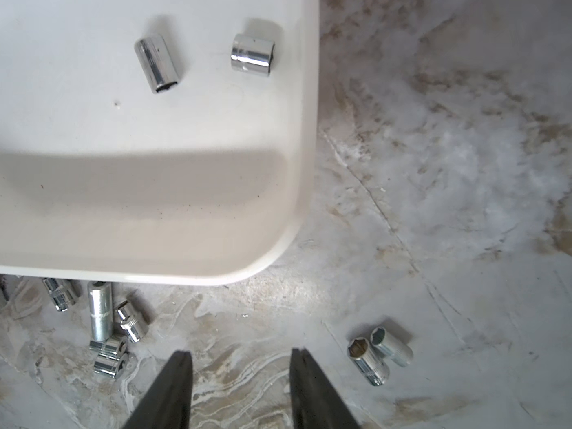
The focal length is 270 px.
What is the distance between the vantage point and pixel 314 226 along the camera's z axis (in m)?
0.188

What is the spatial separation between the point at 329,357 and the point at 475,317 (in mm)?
99

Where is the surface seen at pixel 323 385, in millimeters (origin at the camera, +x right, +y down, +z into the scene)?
(9, 44, 79)

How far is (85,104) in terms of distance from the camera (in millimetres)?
163

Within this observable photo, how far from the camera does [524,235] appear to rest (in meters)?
0.185

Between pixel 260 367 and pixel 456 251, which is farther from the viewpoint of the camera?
pixel 260 367

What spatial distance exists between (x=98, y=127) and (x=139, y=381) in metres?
0.214

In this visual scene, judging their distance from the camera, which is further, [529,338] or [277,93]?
[529,338]

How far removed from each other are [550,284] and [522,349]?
46mm

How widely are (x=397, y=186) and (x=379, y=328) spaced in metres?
0.095

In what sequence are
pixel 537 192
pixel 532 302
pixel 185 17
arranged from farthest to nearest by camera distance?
pixel 532 302, pixel 537 192, pixel 185 17

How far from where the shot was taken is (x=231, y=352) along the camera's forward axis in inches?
8.81

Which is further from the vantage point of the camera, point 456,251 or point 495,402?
point 495,402

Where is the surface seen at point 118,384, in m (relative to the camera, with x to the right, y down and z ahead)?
(-0.161, 0.152, 0.243)

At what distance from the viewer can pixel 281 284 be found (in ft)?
0.664

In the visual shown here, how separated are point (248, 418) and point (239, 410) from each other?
0.41 inches

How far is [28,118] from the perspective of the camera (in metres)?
0.167

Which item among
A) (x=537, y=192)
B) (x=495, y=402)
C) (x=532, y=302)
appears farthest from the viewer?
(x=495, y=402)

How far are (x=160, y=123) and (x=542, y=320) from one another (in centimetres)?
26.9

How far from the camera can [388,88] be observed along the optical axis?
0.532 feet

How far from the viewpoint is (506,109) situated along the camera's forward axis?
0.165 meters

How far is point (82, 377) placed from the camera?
0.802 ft

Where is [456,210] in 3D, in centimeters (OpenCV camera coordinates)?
(9.8, -0.3, 18.2)
